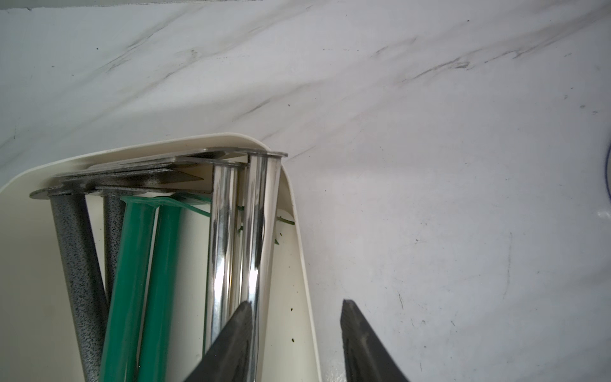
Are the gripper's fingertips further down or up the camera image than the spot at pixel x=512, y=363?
Up.
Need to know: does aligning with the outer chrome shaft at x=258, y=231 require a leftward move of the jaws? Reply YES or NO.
YES.
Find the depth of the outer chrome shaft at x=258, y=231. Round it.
15 centimeters.
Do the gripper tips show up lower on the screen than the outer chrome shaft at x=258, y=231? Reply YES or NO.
YES.
